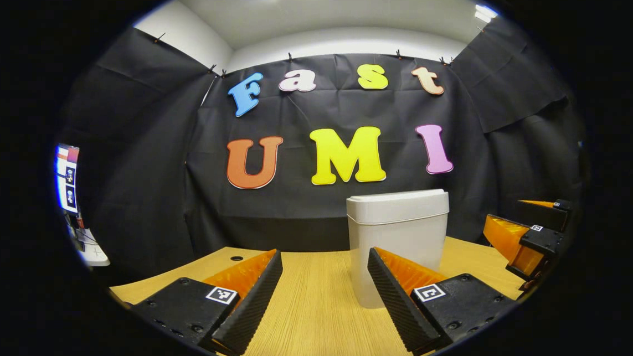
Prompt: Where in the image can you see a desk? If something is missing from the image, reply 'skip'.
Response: (x=318, y=302)

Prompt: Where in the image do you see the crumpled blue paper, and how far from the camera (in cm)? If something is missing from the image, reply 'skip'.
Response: skip

